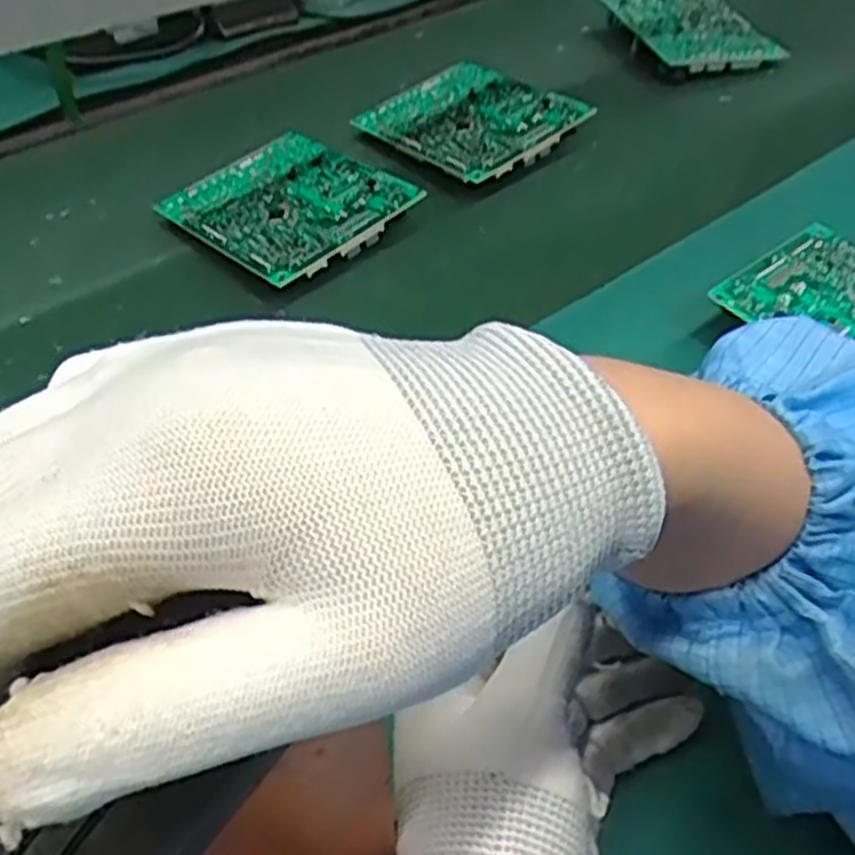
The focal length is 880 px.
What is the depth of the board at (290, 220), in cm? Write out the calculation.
Edge pixels: (155, 211), (426, 192)
Physical size ≈ 17.8 cm
Apparent size = √((426 − 155)² + (211 − 192)²) = 272 px
Distance = focal length × physical size ÷ apparent size = 880 × 17.8 ÷ 272 = 57.6 cm
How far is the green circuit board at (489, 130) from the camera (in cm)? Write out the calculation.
Edge pixels: (351, 124), (596, 110)
Physical size ≈ 18.2 cm
Apparent size = √((596 − 351)² + (124 − 110)²) = 245 px
Distance = focal length × physical size ÷ apparent size = 880 × 18.2 ÷ 245 = 65.4 cm
